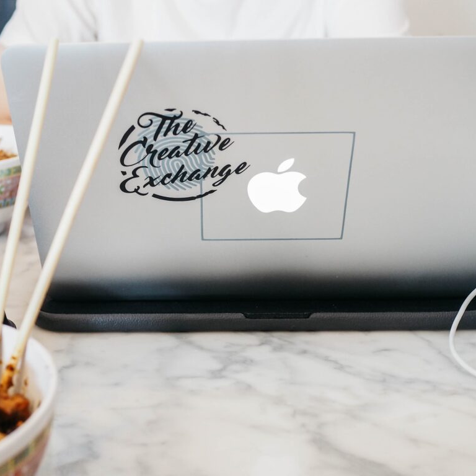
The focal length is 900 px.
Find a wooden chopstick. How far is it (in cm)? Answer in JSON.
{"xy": [72, 209], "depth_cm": 44.4}
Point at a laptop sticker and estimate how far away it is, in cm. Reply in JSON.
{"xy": [240, 175], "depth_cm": 56.8}
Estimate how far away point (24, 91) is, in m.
0.54
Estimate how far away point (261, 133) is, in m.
0.56
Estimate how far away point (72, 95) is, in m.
0.55
